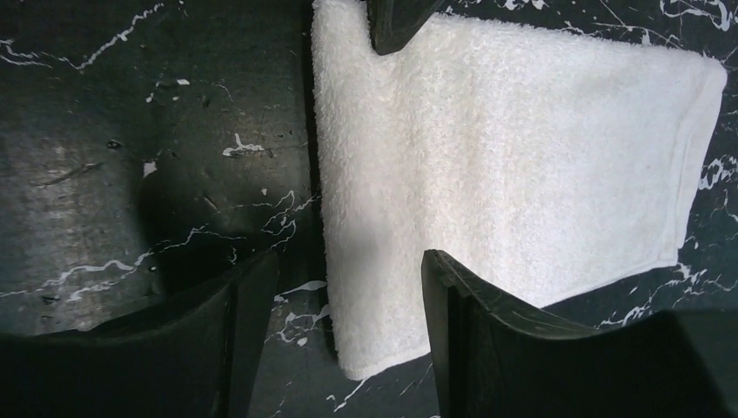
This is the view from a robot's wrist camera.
Range to the spot at (x=446, y=220) (metres)? Roughly is fine.
Roughly 0.20 metres

Tell me by how much the spot at (x=409, y=168) is farther from the camera than the spot at (x=134, y=22). Measure in metres. Roughly is fine.
Roughly 0.05 metres

Is distance camera to the spot at (x=238, y=248) smaller than 0.31 metres? (Y/N)
Y

For this image, determine the depth of the spot at (x=668, y=30). Measure in metres. Roughly is fine.
Roughly 0.27 metres

